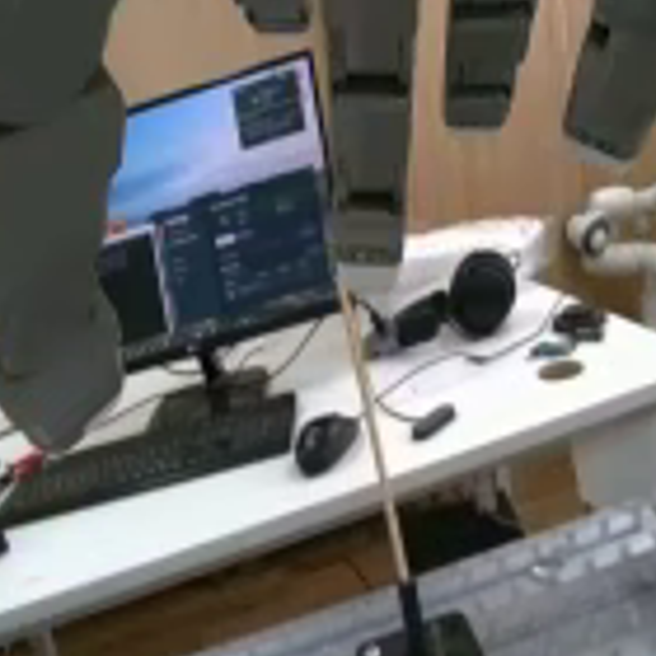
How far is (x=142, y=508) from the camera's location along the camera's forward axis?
82.5 centimetres

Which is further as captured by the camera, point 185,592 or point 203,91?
point 185,592

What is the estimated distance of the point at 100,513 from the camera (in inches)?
33.29

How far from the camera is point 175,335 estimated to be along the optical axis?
1056 mm

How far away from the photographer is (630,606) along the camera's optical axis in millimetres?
374

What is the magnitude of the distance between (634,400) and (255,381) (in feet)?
1.92

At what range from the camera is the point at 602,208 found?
2555 millimetres

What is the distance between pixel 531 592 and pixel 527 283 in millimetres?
875

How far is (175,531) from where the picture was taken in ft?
2.44

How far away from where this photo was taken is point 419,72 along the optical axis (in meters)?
2.52

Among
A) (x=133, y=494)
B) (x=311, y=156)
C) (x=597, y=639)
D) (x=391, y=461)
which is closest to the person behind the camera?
(x=597, y=639)

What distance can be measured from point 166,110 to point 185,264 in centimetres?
19.3

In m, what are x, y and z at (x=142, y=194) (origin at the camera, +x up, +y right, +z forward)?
(0.166, -0.305, 1.050)

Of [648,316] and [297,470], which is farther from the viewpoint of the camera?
[648,316]

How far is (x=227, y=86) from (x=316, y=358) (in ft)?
1.27

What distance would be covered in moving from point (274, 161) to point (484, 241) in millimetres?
399

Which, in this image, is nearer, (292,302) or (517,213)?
(292,302)

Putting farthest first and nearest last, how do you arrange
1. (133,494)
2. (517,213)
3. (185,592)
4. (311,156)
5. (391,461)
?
(517,213) > (185,592) > (311,156) > (133,494) > (391,461)

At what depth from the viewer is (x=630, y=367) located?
2.645 ft

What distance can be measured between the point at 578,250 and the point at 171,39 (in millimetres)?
1802

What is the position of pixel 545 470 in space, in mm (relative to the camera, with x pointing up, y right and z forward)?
(-401, 811, 2406)

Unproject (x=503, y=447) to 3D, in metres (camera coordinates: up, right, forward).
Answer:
(-0.103, 0.201, 0.741)

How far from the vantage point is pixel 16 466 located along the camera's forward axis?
3.487ft
